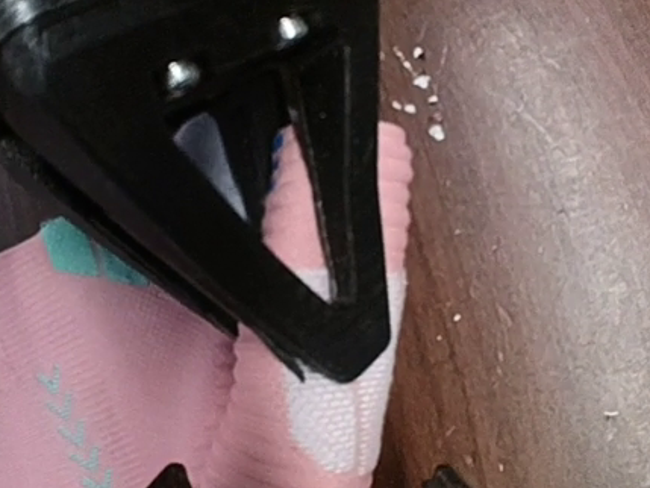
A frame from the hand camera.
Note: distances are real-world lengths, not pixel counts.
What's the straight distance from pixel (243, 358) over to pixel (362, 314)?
approx. 26 millimetres
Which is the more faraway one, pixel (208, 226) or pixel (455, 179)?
pixel (455, 179)
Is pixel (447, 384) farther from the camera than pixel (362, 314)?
yes
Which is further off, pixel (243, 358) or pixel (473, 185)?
pixel (473, 185)
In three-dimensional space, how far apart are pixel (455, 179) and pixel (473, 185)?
approx. 5 millimetres
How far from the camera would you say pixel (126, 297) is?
approx. 133 millimetres
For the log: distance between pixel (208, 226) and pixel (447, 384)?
approx. 77 millimetres
